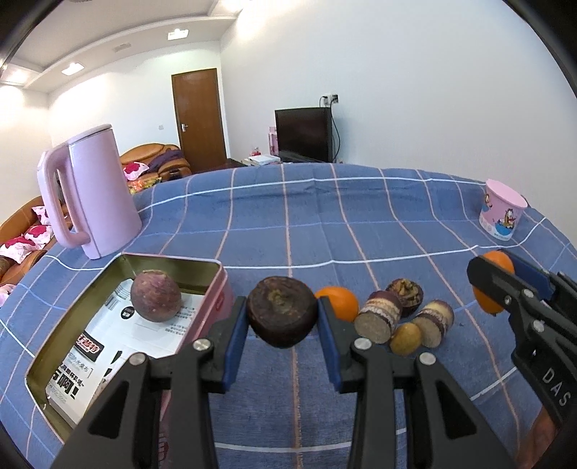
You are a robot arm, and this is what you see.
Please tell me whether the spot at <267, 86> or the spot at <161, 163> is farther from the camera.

spot at <161, 163>

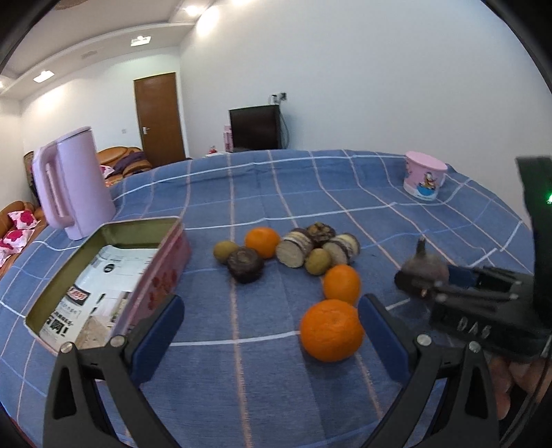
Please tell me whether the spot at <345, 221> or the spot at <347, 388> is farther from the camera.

spot at <345, 221>

